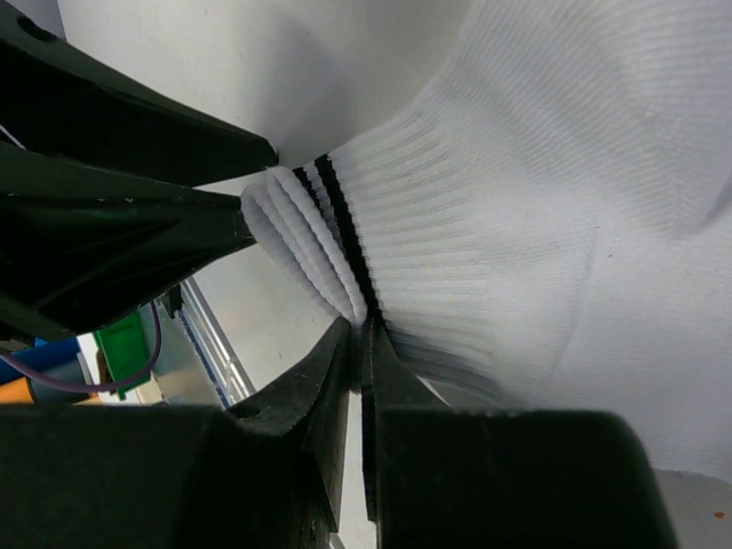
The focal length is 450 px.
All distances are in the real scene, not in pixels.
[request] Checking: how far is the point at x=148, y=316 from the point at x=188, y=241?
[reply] about 62 cm
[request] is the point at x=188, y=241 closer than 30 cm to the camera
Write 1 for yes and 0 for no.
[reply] 1
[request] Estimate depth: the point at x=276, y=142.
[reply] about 17 cm
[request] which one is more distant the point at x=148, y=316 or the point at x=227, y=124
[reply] the point at x=148, y=316
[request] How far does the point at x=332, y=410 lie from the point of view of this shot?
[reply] about 8 cm
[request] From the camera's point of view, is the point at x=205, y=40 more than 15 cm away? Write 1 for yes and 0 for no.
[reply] 1
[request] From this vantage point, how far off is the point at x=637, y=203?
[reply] about 7 cm
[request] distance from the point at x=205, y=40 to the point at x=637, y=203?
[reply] about 19 cm
